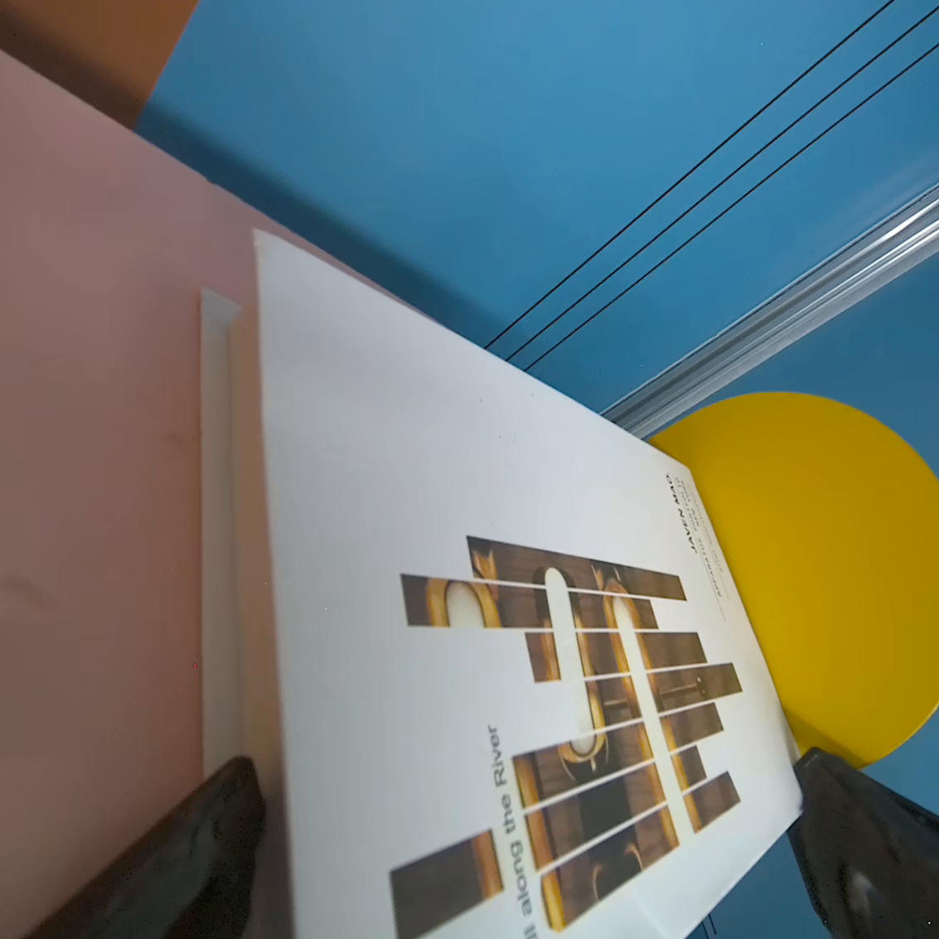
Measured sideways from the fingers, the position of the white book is 0.3 centimetres left.
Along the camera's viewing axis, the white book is 13.1 centimetres out.
